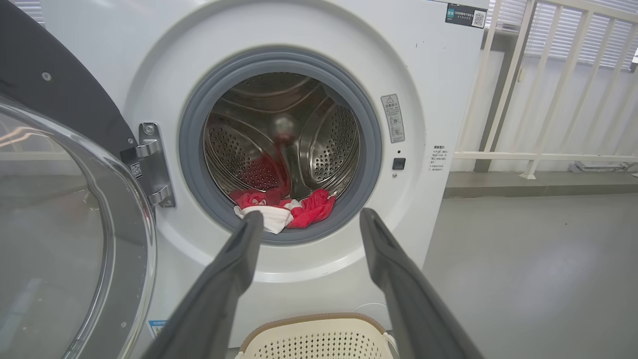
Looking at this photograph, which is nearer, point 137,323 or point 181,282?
point 137,323

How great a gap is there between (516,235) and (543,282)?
0.855ft

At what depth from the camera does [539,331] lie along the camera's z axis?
595 mm

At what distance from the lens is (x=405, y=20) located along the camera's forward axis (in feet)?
1.06

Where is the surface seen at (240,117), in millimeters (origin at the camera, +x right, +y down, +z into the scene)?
(-206, -148, 659)

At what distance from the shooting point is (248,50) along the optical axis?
0.33 m

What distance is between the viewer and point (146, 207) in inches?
8.98

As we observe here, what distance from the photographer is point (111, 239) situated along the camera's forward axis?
10.30 inches

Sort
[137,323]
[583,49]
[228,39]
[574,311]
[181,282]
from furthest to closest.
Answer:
1. [583,49]
2. [574,311]
3. [181,282]
4. [228,39]
5. [137,323]

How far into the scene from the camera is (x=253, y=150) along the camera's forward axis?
718mm

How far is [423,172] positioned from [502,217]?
3.095 ft

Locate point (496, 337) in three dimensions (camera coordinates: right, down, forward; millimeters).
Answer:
(446, 412, 582)

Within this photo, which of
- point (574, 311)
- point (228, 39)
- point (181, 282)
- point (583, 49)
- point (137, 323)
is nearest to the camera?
point (137, 323)

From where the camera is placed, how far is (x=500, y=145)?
1.20 metres

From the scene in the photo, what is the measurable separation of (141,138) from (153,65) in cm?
10.5

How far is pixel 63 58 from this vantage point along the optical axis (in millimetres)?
209

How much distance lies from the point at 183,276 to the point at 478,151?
1.35m

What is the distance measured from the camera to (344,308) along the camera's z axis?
50.8 centimetres

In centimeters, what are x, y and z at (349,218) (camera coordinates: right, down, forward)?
(5.8, 8.3, 44.4)

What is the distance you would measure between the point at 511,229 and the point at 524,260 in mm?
187

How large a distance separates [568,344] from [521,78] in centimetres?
103.0

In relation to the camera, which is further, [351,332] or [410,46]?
[351,332]

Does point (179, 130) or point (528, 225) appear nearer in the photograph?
point (179, 130)
